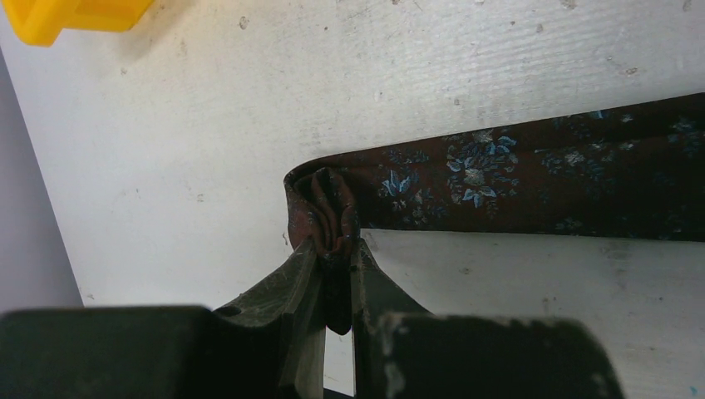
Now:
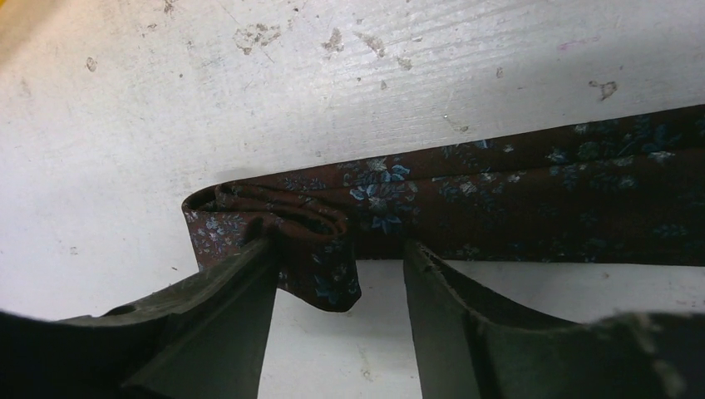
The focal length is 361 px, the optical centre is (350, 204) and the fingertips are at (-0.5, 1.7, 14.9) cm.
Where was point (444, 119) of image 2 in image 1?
[607, 61]
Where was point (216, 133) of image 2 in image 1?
[352, 83]
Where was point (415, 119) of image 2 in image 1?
[572, 63]
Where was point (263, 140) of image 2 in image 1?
[400, 89]
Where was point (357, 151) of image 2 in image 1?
[499, 100]
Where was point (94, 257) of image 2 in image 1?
[217, 204]
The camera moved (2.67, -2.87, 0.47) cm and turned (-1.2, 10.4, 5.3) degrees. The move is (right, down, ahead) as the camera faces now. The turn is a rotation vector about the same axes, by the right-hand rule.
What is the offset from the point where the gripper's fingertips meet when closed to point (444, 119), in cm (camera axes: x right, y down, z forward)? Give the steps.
In image 1: (607, 61)
Lens distortion: small
Without the rotation = (607, 61) rotated by (1.2, -10.4, -5.3) degrees = (508, 49)
Disparity in y = 49 - 119 = -70 px
Pixels from centre = 49 - 204 = -155 px
Depth = (focal length * move down - pixels from centre * move ahead) / disparity = (361 * (-2.87) - (-155) * 0.47) / (-70) = (-1036.07 - (-72.85)) / (-70) = -963.22 / (-70) = 13.8 cm
Right of the camera = (x - centre x) * depth / focal length = (444 - 350) * 13.8 / 361 = 3.6 cm
Down from the camera = (y - centre y) * depth / focal length = (119 - 204) * 13.8 / 361 = -3.2 cm
From the fingertips = (right, down, depth) - fingertips = (3.6, -3.2, 13.8) - (-0.5, 1.7, 14.9) = (4.1, -4.9, -1.1) cm
Between the fingers? no
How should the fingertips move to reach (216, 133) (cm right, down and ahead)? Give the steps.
In image 1: (352, 83)
Lens distortion: small
Without the rotation = (352, 83) rotated by (1.2, -10.4, -5.3) degrees = (274, 76)
Disparity in x = 274 - 216 = 58 px
Pixels from centre = 274 - 350 = -76 px
Depth = (focal length * move right - pixels from centre * move ahead) / disparity = (361 * 2.67 - (-76) * 0.47) / 58 = (963.87 - (-35.72)) / 58 = 999.59 / 58 = 17.2 cm
Right of the camera = (x - centre x) * depth / focal length = (216 - 350) * 17.2 / 361 = -6.4 cm
Down from the camera = (y - centre y) * depth / focal length = (133 - 204) * 17.2 / 361 = -3.4 cm
From the fingertips = (right, down, depth) - fingertips = (-6.4, -3.4, 17.2) - (-0.5, 1.7, 14.9) = (-5.9, -5.1, 2.3) cm
Between the fingers? no
